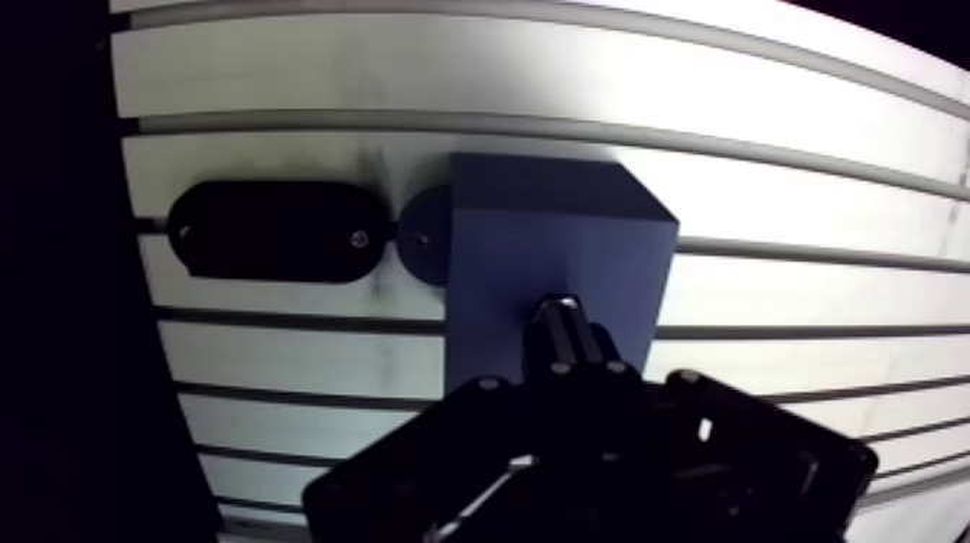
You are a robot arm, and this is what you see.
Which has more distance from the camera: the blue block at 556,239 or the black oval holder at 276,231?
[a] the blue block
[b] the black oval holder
[b] the black oval holder
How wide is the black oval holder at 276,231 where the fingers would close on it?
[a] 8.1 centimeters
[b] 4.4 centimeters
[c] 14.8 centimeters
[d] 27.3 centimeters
[b] 4.4 centimeters
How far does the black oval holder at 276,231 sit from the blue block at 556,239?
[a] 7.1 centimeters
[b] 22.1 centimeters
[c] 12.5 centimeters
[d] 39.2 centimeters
[c] 12.5 centimeters
